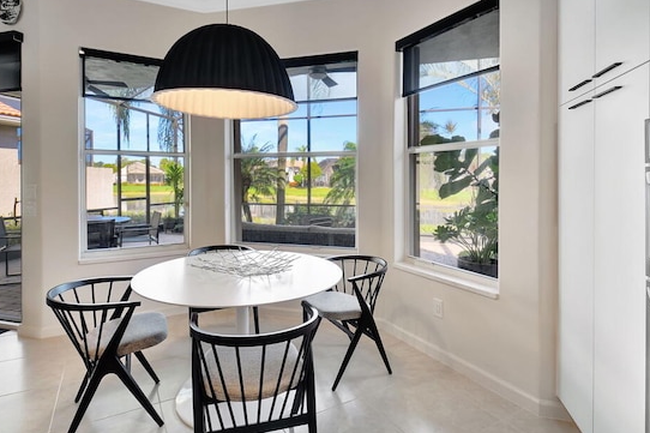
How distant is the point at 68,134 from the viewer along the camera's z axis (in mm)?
3187

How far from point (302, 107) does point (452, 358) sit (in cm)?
249

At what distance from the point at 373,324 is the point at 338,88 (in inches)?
85.3

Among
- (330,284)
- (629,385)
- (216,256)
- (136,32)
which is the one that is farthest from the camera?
(136,32)

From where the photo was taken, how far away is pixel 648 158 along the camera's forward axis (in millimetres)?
1346

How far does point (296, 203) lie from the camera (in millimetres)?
3760

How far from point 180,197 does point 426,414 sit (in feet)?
9.55

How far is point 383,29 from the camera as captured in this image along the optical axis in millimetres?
3232

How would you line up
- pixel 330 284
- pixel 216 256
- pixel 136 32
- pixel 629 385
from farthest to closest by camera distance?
pixel 136 32
pixel 216 256
pixel 330 284
pixel 629 385

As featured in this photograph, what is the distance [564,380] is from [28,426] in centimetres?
282

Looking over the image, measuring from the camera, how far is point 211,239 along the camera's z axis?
3.87m

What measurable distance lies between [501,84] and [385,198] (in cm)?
130

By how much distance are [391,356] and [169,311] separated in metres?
2.18

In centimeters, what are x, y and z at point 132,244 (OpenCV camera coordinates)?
(-187, 27, 365)

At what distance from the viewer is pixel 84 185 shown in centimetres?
335

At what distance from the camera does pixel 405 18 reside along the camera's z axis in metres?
3.00

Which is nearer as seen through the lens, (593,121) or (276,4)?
(593,121)

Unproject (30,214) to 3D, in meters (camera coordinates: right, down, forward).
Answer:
(-2.48, -0.02, 3.12)

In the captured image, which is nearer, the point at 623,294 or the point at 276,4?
the point at 623,294

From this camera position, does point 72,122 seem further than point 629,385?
Yes

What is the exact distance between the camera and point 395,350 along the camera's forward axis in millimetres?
2995

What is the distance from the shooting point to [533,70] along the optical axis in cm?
216

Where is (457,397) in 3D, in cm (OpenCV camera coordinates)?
(79, 108, 238)
